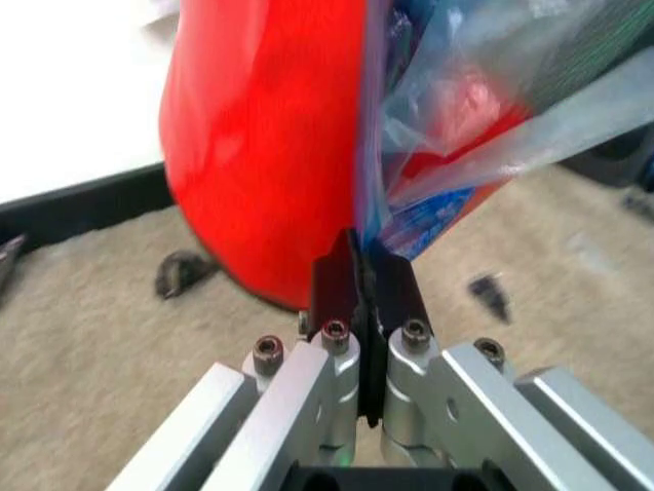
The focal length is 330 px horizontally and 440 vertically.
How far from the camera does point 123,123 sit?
37.5cm

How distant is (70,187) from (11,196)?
5.0 cm

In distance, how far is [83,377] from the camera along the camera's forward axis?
298 mm

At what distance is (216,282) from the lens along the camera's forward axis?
387 mm

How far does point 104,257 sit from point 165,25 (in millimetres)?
207

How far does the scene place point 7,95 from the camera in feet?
1.01

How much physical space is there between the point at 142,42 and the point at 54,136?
0.382 ft

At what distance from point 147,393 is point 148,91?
0.25 metres

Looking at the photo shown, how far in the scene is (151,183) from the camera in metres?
0.42

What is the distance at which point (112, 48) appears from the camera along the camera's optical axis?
0.34 m

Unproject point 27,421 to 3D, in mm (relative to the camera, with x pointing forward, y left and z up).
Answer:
(270, 247, -109)

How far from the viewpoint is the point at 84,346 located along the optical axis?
12.40 inches

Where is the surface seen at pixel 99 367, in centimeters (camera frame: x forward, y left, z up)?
(30.5, 21.2, -8.5)

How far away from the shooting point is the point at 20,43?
29.7 centimetres

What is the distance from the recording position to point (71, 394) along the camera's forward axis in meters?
0.29

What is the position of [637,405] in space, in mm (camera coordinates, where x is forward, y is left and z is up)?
(352, -332, -128)

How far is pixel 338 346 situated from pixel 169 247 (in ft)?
1.22

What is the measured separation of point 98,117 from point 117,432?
24.8cm
